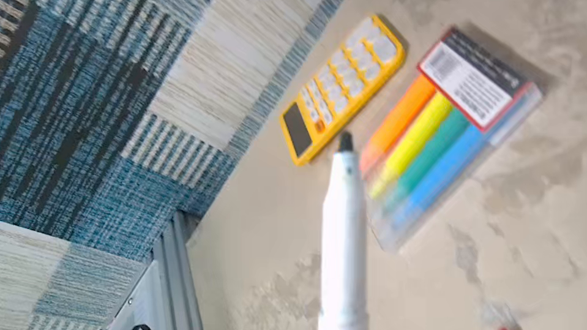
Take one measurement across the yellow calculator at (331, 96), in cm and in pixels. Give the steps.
Actual span ≈ 13.9 cm
Opposite edges: (287, 144), (392, 32)
Apparent span = √((392 − 287)² + (144 − 32)²) = 154 px
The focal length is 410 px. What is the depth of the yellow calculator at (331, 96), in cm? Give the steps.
Depth = focal length × actual span ÷ apparent span = 410 × 13.9 ÷ 154 = 37.0 cm
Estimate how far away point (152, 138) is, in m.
0.544
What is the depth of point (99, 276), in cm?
62.1
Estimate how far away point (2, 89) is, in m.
0.451
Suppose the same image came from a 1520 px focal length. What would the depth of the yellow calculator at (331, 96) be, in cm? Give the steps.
Depth = focal length × actual span ÷ apparent span = 1520 × 13.9 ÷ 154 = 137.2 cm
